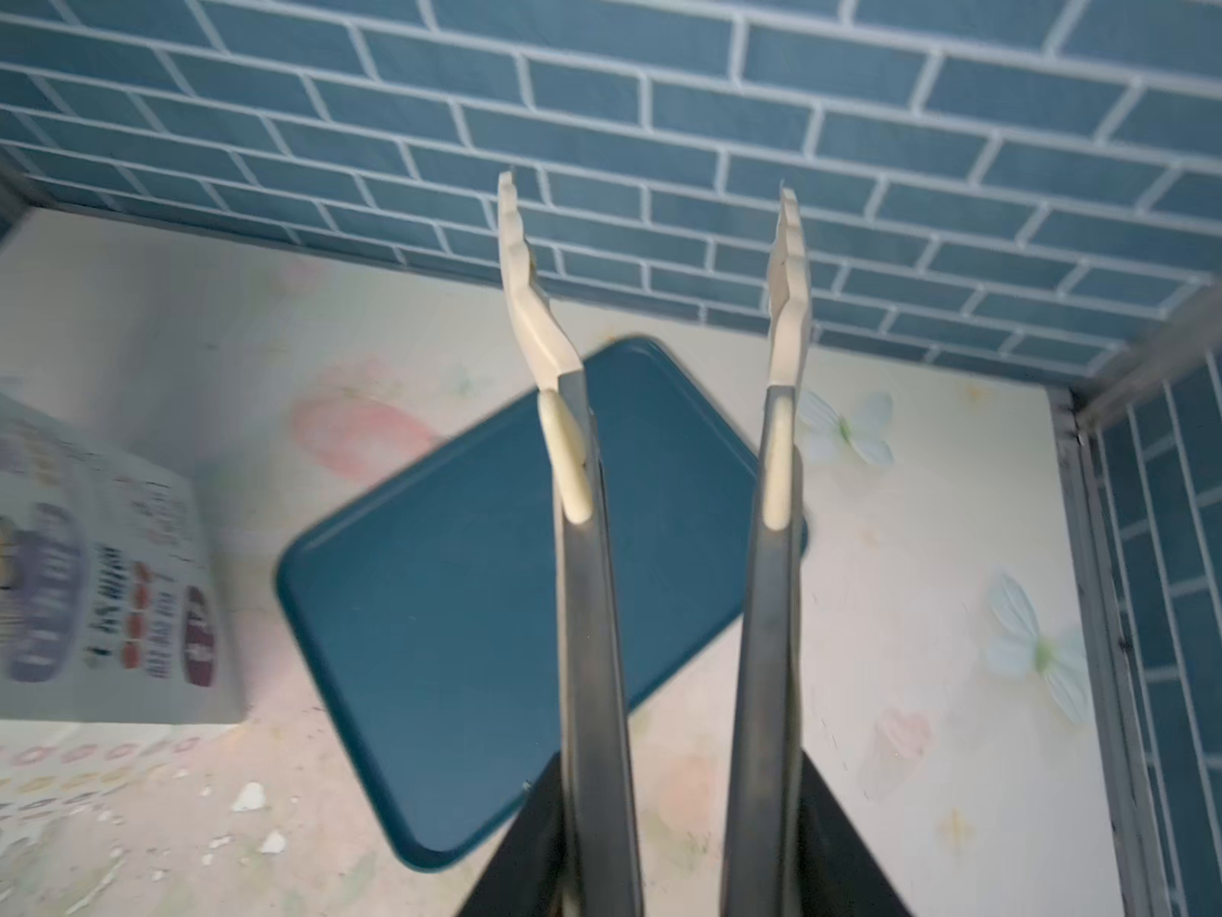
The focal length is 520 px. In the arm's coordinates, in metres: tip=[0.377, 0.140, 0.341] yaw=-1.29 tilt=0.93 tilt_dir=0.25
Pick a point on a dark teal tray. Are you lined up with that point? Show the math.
Dark teal tray: at (417, 584)
Where the gripper would land if it went straight down: (653, 761)
Error right in the image: about -0.194 m
Error up in the image: about 0.122 m
Image right, in the arm's axes = (cos(yaw), sin(yaw)) = (cos(-1.29), sin(-1.29)) = (0.277, -0.961)
Image up, in the arm's axes = (-sin(yaw), cos(yaw)) = (0.961, 0.277)
Move = error right * image right + error up * image up = -0.194 * (0.277, -0.961) + 0.122 * (0.961, 0.277) = (0.064, 0.220) m
Target = tip + move = (0.377, 0.140) + (0.064, 0.220) = (0.441, 0.360) m
Length of the move = sqrt(0.064^2 + 0.220^2) = 0.229 m
Lined up (within 0.02 m)? 0.229 >= 0.02, so no
